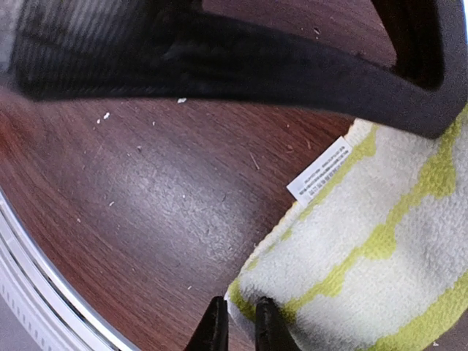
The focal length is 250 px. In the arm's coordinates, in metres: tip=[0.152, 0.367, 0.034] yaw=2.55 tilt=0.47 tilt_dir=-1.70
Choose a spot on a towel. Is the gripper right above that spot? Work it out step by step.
Towel: at (363, 267)
Spot straight below the gripper: (242, 306)
Error right in the image ~ 0.044 m
Error up in the image ~ 0.022 m
Image right, in the arm's axes = (cos(yaw), sin(yaw)) = (cos(2.55), sin(2.55)) = (-0.830, 0.558)
Image up, in the arm's axes = (-sin(yaw), cos(yaw)) = (-0.558, -0.830)
Move = error right * image right + error up * image up = 0.044 * (-0.830, 0.558) + 0.022 * (-0.558, -0.830) = (-0.049, 0.006) m
New position = tip + move = (0.152, 0.367) + (-0.049, 0.006) = (0.103, 0.373) m
Distance to move = sqrt((-0.049)**2 + 0.006**2) = 0.049 m
Lined up (within 0.02 m)? 0.049 >= 0.02, so no
